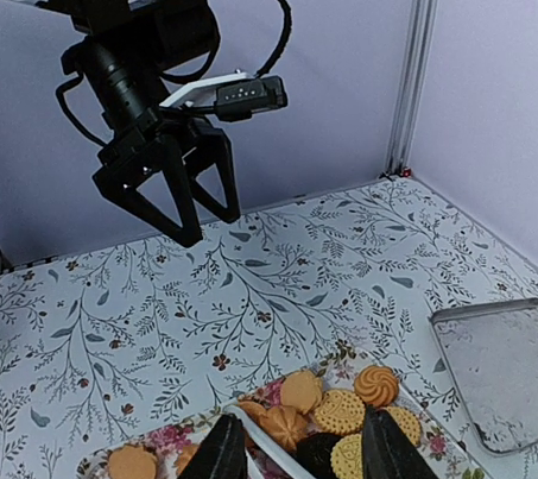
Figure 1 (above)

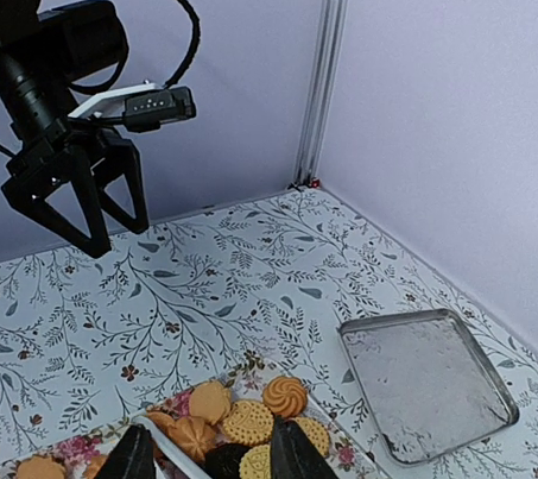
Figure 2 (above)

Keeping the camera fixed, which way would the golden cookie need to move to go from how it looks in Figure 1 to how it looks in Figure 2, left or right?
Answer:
left
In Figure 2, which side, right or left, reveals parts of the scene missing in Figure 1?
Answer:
right
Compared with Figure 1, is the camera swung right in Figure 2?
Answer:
yes
